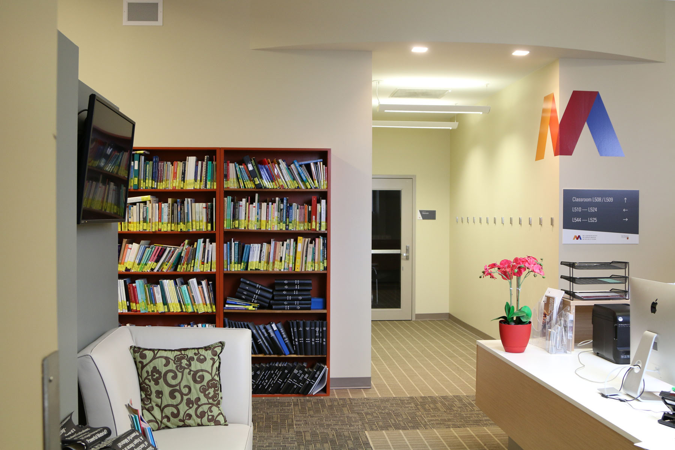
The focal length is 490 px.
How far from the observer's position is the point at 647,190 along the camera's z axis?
4.98m

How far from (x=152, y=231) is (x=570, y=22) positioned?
4.40 m

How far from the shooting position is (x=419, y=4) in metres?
4.60

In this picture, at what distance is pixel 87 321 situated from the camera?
8.50 feet

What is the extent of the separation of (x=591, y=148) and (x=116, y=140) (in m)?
4.40

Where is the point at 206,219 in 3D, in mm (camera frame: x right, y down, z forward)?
(-1210, -54, 4562)

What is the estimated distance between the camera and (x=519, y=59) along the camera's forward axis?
5070 mm

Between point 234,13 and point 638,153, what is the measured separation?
13.9 feet

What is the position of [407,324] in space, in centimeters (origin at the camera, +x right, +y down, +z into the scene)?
(115, 164, 811)

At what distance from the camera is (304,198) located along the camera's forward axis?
15.9 ft

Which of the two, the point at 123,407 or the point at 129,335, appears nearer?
the point at 123,407

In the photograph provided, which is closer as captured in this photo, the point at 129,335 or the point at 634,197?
the point at 129,335

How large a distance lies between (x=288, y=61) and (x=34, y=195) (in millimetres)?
4592

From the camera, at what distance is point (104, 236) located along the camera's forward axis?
2811mm

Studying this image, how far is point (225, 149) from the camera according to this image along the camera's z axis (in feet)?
15.2

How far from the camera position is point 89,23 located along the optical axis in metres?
4.67

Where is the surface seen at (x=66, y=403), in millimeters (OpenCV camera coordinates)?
(-1010, 665, 1837)

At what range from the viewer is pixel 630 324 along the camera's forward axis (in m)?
2.63

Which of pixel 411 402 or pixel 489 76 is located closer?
pixel 411 402

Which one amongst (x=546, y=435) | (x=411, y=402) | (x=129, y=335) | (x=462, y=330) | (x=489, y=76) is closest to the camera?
(x=546, y=435)

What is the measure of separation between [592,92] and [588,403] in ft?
12.5

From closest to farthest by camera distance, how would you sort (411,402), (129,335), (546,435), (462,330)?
(546,435) < (129,335) < (411,402) < (462,330)

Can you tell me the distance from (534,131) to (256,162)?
3.10 m
